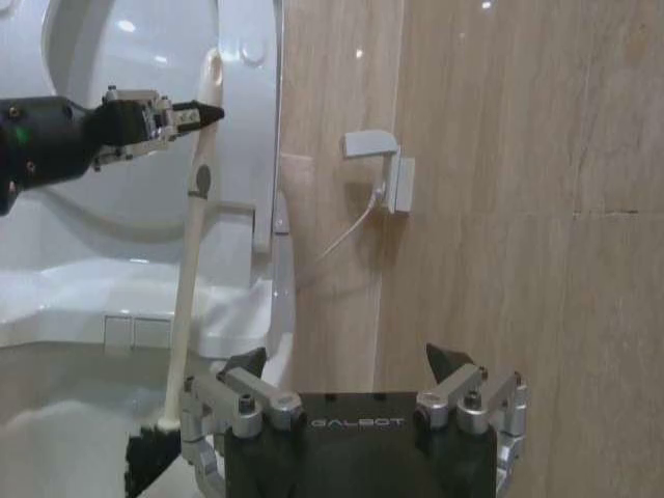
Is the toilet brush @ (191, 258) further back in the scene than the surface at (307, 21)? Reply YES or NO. NO
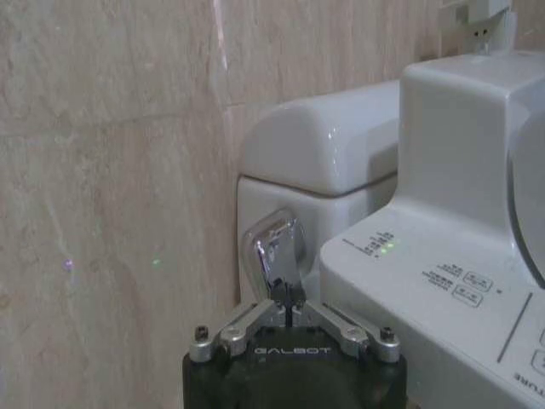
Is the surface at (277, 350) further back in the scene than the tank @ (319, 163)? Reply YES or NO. NO
